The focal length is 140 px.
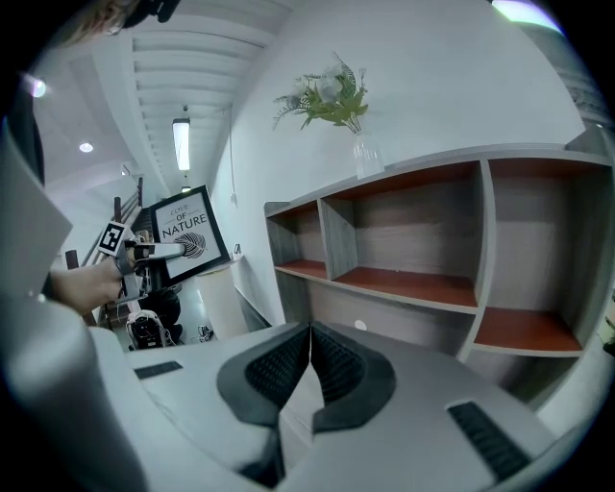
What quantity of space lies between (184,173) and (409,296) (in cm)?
427.6

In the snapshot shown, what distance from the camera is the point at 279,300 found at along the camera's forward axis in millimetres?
996

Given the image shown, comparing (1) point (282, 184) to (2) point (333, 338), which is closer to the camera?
(2) point (333, 338)

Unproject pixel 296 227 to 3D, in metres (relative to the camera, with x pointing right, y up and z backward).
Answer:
(-0.058, 0.090, -0.646)

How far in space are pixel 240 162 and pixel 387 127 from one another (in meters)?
1.261

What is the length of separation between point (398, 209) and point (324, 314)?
0.523 meters

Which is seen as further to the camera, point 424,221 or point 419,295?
point 424,221

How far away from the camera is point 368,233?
1.283 feet

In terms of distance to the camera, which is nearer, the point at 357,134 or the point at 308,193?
the point at 357,134

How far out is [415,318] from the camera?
0.319 m

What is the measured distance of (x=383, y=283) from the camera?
29.1cm

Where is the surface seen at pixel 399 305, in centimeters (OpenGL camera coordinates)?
(25.2, -16.2, -35.4)

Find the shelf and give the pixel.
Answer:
[486,231]

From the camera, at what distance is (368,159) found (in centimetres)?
27.4

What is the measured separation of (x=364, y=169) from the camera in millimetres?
285

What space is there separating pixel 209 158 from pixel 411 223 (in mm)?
3560

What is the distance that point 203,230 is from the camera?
0.281m

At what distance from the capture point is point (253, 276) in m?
1.381
